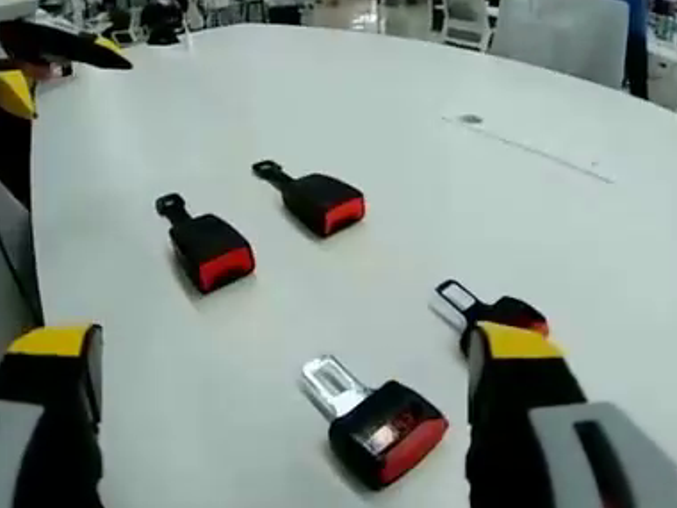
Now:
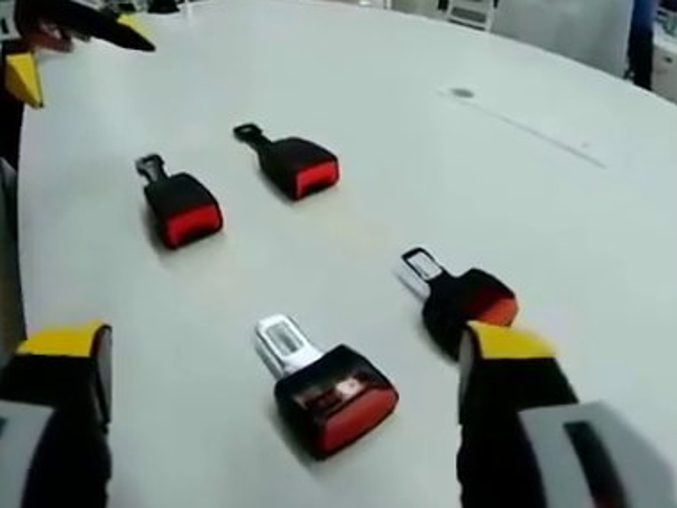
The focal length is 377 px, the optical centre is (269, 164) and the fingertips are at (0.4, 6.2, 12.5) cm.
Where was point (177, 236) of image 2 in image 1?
[209, 280]
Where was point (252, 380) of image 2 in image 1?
[300, 420]
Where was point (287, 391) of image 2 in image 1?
[343, 430]
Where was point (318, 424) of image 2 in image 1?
[377, 458]
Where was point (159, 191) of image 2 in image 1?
[186, 234]
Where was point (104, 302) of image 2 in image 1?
[139, 349]
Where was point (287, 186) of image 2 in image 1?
[314, 223]
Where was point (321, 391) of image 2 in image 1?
[376, 427]
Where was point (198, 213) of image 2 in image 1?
[230, 255]
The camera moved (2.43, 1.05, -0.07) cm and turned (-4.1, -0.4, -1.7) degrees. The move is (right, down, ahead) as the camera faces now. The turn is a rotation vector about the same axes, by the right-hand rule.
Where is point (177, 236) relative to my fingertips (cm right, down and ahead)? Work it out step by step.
In image 1: (209, 280)
Lens distortion: small
Corrected for the turn = (209, 280) rotated by (4.1, 0.4, 1.7) degrees = (210, 249)
Shift in x = 210 - 177 = 33 px
Pixels from centre = 210 - 269 = -59 px
Depth = (focal length · move right - pixels from centre · move ahead) / shift = (377 · 2.43 - (-59) · (-0.07)) / 33 = (916.11 - 4.13) / 33 = 911.98 / 33 = 27.6 cm
Right of the camera ≈ -7.0 cm
Down from the camera ≈ 5.4 cm
Offset = (right, down, depth) - fingertips = (-7.0, 5.4, 27.6) - (0.4, 6.2, 12.5) = (-7.4, -0.8, 15.1) cm
Between the fingers? no
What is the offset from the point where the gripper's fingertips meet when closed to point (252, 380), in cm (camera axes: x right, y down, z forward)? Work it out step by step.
In image 1: (300, 420)
Lens distortion: too large to triangulate
Estimated depth ≈ 18.4 cm
Right of the camera ≈ -0.9 cm
Down from the camera ≈ 12.0 cm
Offset = (right, down, depth) - fingertips = (-0.9, 12.0, 18.4) - (0.4, 6.2, 12.5) = (-1.3, 5.8, 5.9) cm
Between the fingers? no
